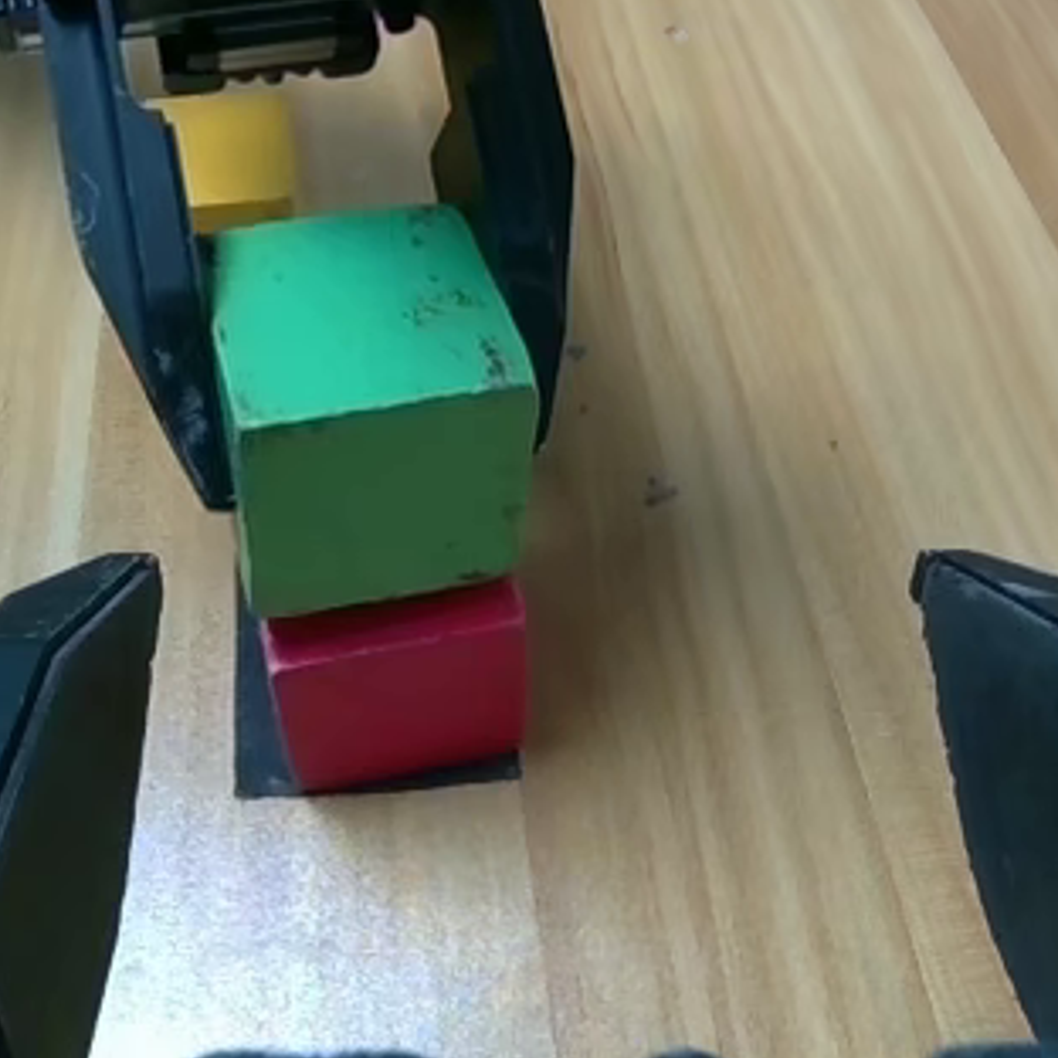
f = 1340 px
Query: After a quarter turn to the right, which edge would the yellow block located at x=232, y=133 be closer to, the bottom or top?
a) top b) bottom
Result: a
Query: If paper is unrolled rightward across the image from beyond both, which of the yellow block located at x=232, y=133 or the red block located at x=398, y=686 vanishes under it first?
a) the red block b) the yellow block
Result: b
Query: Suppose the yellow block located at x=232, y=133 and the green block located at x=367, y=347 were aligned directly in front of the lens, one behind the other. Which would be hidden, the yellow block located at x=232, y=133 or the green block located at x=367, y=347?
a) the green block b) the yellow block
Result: b
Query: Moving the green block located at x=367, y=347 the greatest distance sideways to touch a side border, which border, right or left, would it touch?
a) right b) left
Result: a
